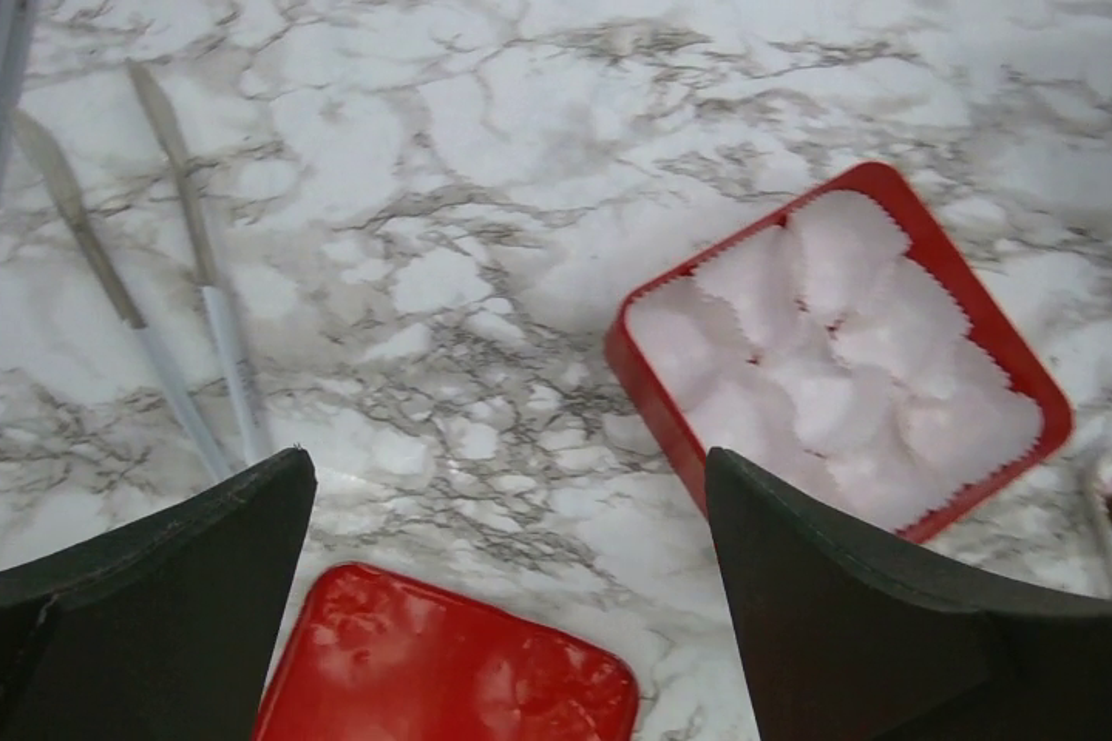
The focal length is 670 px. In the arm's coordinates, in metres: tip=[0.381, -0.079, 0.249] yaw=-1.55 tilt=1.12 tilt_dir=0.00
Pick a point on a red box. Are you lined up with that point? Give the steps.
Red box: at (871, 178)
Spot straight below the gripper: (502, 515)
Gap right in the image ~ 0.203 m
Gap up in the image ~ 0.182 m
Image right, in the arm's axes = (cos(yaw), sin(yaw)) = (cos(-1.55), sin(-1.55)) = (0.021, -1.000)
Image up, in the arm's axes = (-sin(yaw), cos(yaw)) = (1.000, 0.021)
Move = gap right * image right + gap up * image up = 0.203 * (0.021, -1.000) + 0.182 * (1.000, 0.021) = (0.186, -0.199) m
Target = tip + move = (0.381, -0.079) + (0.186, -0.199) = (0.567, -0.278) m
Distance to move = sqrt(0.186**2 + (-0.199)**2) = 0.272 m
Lined up (within 0.02 m)? 0.272 >= 0.02, so no
